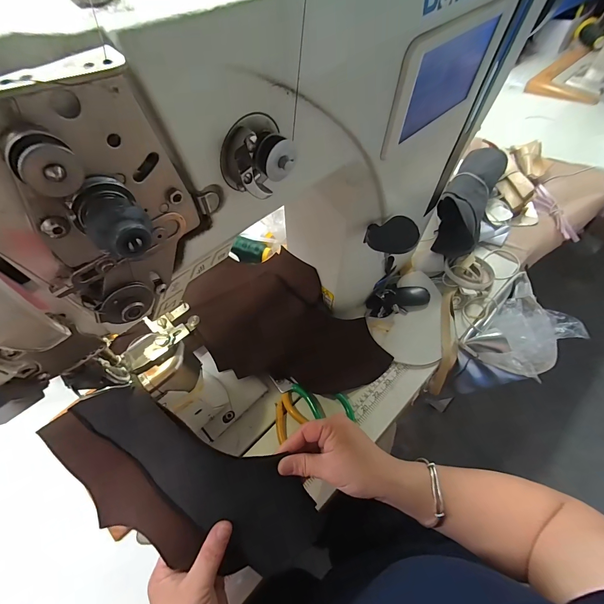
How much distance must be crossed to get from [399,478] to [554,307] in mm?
1882

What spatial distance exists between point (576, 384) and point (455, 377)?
37.00 inches

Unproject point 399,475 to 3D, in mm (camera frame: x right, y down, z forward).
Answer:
(97, 173, 300)

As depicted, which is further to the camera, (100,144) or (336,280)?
(336,280)

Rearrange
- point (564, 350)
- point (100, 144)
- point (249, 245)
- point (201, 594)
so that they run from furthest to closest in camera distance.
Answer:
point (564, 350)
point (249, 245)
point (201, 594)
point (100, 144)

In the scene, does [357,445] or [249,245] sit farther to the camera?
[249,245]

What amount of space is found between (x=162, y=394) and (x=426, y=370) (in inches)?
13.84

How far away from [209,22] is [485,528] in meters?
0.435

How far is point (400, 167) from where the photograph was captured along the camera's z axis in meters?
0.407

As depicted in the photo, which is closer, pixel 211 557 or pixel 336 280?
pixel 211 557

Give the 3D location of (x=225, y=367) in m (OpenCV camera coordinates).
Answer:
(-0.111, 0.095, 0.445)

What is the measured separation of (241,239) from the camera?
0.593 metres

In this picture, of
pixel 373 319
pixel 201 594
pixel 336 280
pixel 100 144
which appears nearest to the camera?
pixel 100 144

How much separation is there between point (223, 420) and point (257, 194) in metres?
0.344

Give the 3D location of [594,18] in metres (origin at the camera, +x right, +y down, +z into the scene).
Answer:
(0.962, -0.932, 1.002)

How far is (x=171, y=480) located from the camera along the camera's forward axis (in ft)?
0.932

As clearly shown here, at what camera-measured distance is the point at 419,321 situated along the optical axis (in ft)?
1.566

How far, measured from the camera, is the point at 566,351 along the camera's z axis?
1.131m

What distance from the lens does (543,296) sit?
170.4 cm

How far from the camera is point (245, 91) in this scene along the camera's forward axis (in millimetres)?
142

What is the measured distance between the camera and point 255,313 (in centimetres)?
45.1

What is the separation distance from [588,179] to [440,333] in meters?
0.548

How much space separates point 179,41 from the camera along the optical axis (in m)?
0.115
